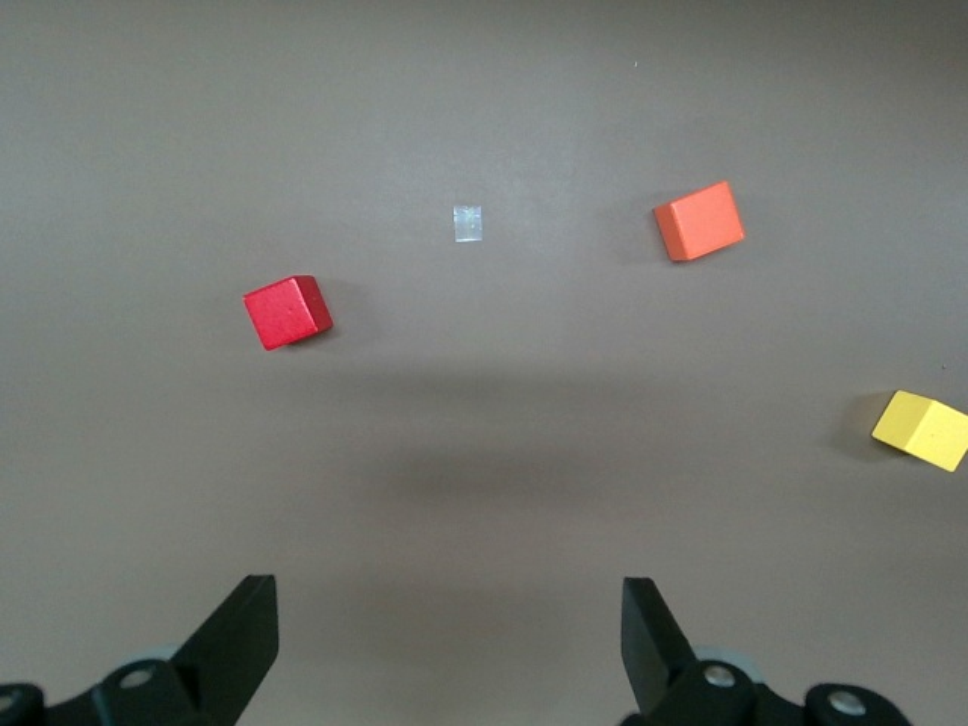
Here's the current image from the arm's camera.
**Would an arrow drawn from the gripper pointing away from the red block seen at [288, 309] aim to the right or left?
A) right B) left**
A

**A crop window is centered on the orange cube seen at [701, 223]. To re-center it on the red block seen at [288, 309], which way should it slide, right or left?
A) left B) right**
A

